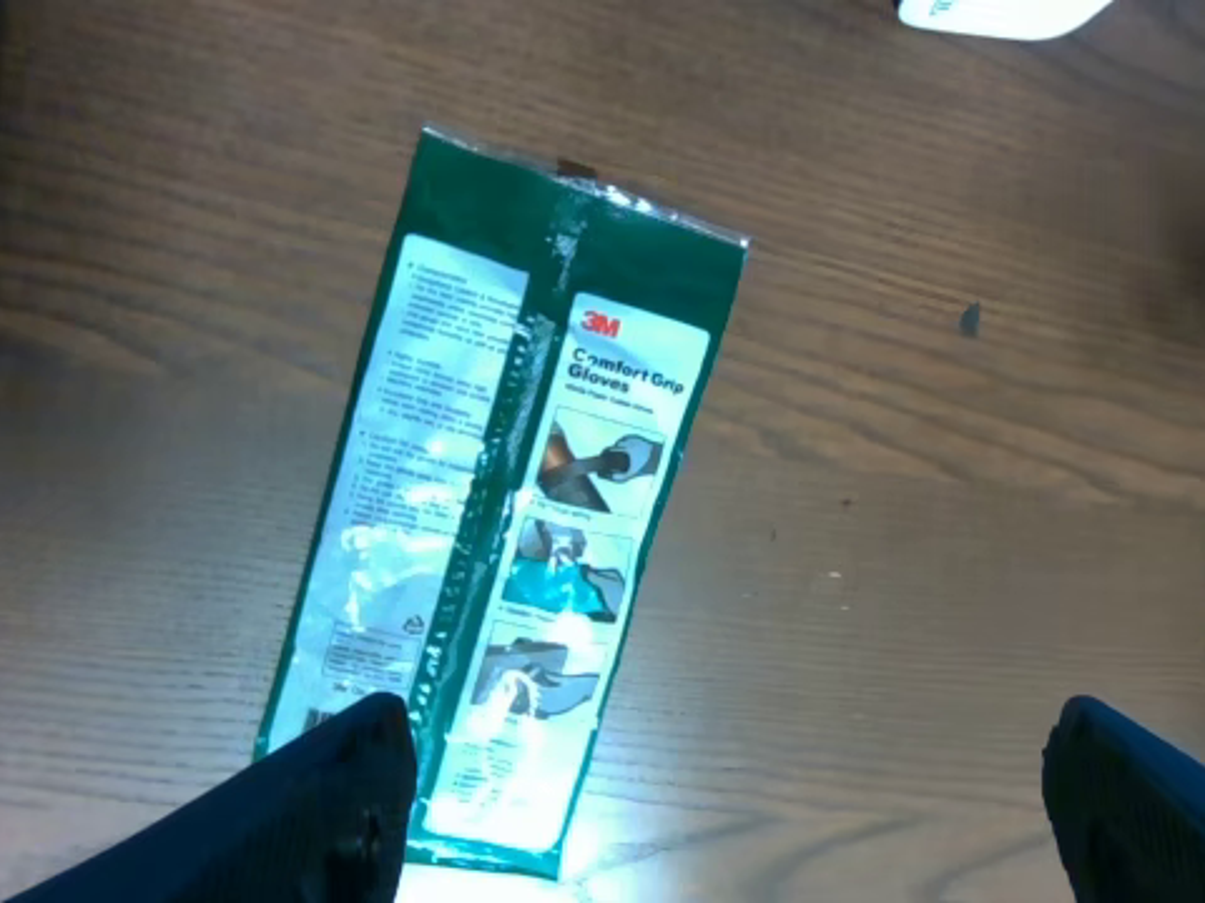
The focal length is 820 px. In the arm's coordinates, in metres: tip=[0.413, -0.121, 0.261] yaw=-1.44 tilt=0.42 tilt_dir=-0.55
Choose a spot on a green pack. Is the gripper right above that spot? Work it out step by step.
Green pack: pixel (553, 302)
Spot straight below the gripper: (553, 455)
Error right in the picture ≈ 0.001 m
Error up in the picture ≈ 0.063 m
Picture right, in the arm's axes = (cos(yaw), sin(yaw)) = (cos(-1.44), sin(-1.44)) = (0.130, -0.991)
Picture up, in the arm's axes = (-sin(yaw), cos(yaw)) = (0.991, 0.130)
Move = error right * picture right + error up * picture up = 0.001 * (0.130, -0.991) + 0.063 * (0.991, 0.130) = (0.063, 0.007) m
Goal = tip + move = (0.413, -0.121) + (0.063, 0.007) = (0.476, -0.114) m
Distance to move = sqrt(0.063^2 + 0.007^2) = 0.063 m
Lined up (within 0.02 m)? 0.063 >= 0.02, so no
